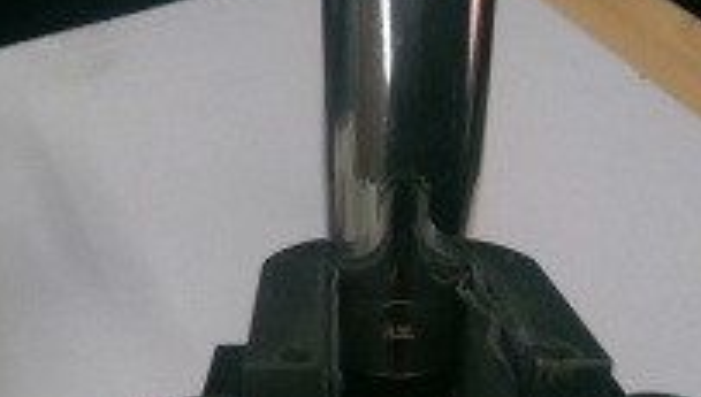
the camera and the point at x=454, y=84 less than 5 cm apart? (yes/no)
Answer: No.
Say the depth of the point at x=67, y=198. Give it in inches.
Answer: 14.0 in.
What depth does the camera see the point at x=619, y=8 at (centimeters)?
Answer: 52.1 cm.
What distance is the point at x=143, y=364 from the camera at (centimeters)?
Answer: 29.2 cm.
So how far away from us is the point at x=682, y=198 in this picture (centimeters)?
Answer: 36.5 cm.
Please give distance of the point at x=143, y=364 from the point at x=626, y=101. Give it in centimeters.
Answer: 28.9 cm.
